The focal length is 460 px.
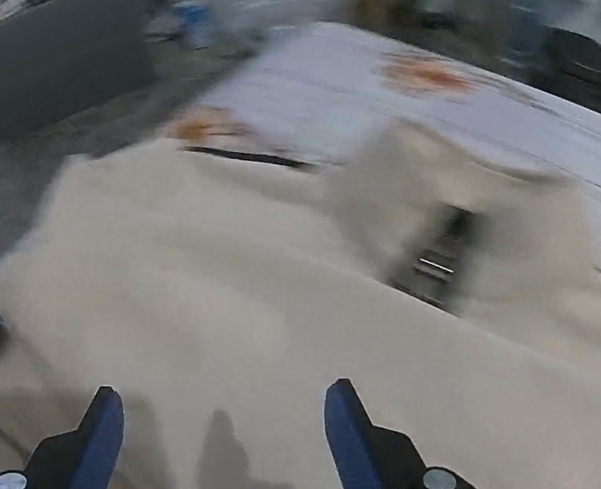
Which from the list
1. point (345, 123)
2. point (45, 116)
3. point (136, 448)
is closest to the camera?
point (136, 448)

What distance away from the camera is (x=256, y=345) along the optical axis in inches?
8.76

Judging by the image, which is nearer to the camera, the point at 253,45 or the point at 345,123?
the point at 345,123

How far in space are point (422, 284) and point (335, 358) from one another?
0.234 ft

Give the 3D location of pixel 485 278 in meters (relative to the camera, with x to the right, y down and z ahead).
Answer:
(0.106, 0.017, 0.250)

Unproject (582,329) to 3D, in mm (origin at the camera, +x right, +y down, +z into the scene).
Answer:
(165, 43, 228)

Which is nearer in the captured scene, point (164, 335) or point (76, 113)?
point (164, 335)

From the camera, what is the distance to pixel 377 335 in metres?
0.224

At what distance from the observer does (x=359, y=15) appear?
158.6cm

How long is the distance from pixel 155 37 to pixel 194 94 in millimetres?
595

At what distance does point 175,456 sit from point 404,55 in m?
0.450

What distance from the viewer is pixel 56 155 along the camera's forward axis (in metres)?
1.195

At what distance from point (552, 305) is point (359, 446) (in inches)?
7.75

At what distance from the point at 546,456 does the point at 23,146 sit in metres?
1.516

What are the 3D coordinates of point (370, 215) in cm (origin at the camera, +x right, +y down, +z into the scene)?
(4.2, -1.7, 27.3)

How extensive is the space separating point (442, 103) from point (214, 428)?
348 millimetres

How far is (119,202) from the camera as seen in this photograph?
286 mm

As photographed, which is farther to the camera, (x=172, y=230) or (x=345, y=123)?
(x=345, y=123)

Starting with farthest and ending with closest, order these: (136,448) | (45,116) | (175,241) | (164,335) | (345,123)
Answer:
1. (45,116)
2. (345,123)
3. (175,241)
4. (164,335)
5. (136,448)

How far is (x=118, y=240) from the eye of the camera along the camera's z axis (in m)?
0.265

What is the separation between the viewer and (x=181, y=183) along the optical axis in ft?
0.998

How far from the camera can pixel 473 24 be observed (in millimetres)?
1504

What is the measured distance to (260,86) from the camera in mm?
426
